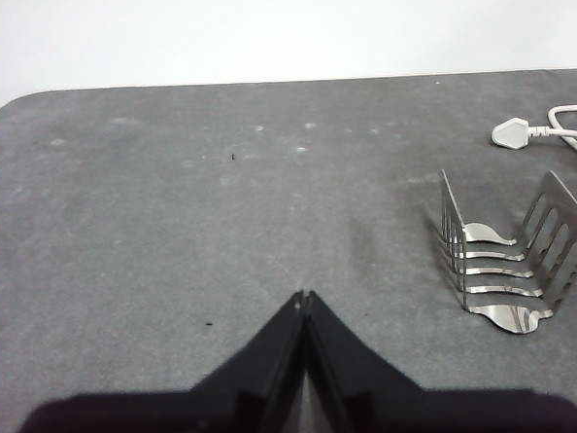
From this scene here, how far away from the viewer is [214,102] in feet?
2.077

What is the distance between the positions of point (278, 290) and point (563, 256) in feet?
0.606

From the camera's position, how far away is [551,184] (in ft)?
0.984

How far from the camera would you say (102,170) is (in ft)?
1.517

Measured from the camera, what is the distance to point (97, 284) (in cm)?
31.4

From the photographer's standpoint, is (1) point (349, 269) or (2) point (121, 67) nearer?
(1) point (349, 269)

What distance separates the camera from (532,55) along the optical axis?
0.713 m

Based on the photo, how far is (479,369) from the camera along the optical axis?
24.1 centimetres

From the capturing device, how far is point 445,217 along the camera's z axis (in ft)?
1.123

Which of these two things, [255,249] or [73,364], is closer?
[73,364]

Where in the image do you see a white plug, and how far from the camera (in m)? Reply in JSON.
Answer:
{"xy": [511, 132], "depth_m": 0.475}

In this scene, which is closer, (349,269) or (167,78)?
(349,269)

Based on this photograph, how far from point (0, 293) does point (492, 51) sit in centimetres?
73.0

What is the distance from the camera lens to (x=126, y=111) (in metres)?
0.612

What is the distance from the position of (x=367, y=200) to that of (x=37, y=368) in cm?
27.3

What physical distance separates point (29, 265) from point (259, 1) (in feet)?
1.604

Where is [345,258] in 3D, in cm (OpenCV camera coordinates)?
(4.2, 3.1, 32.6)

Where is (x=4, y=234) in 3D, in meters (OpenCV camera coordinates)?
(-0.231, 0.015, 0.369)
